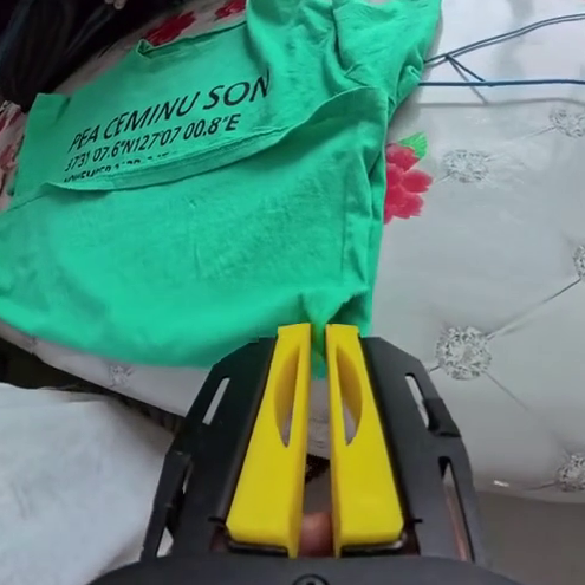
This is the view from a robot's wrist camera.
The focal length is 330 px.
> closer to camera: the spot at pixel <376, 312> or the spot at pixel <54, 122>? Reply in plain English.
Looks like the spot at pixel <376, 312>.
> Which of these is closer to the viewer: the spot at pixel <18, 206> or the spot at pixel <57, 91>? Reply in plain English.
Pretty sure it's the spot at pixel <18, 206>.
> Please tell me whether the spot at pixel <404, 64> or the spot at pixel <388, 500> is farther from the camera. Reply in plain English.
The farther one is the spot at pixel <404, 64>.
